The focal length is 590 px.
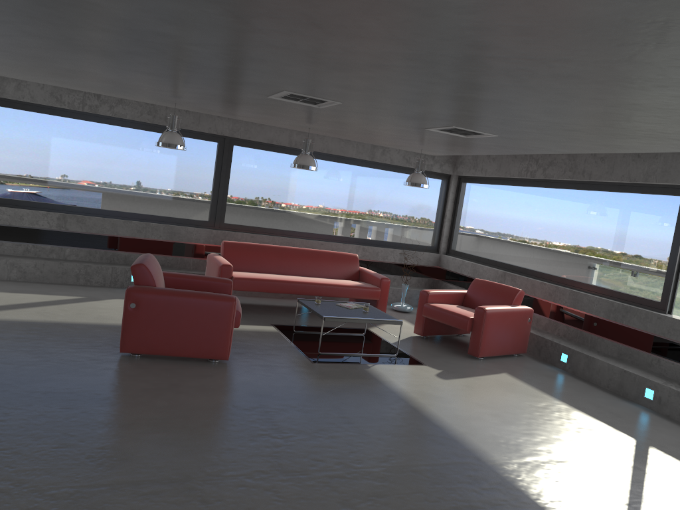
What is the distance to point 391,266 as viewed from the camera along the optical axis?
10.7 metres

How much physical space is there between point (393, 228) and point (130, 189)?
4572 millimetres

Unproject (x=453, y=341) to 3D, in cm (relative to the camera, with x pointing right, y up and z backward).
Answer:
(159, -121, -824)

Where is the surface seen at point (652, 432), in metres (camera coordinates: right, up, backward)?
(2.95, -1.68, -5.56)

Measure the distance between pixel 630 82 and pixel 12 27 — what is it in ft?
13.4

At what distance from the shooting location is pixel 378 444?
440cm

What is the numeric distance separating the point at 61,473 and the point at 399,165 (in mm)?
8131

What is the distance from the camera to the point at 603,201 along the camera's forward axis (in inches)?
311

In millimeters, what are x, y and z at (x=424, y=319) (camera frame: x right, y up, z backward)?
(1163, -889, -8088)

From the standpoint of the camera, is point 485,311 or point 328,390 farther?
point 485,311

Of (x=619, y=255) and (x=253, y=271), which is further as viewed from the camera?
(x=253, y=271)

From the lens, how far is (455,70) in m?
3.57

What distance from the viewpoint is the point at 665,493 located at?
4.25 metres

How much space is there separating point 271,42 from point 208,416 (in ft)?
8.96

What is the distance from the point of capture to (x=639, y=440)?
208 inches

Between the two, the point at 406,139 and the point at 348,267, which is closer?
the point at 406,139

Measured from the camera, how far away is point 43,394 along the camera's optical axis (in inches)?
175

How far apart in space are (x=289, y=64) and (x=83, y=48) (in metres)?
1.75

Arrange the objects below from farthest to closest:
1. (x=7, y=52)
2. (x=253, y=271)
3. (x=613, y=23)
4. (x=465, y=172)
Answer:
(x=465, y=172)
(x=253, y=271)
(x=7, y=52)
(x=613, y=23)

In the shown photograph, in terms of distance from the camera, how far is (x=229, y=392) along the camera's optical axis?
16.5 ft

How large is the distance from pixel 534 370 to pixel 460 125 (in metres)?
3.29

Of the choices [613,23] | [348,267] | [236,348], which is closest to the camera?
[613,23]

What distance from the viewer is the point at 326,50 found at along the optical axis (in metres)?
3.53
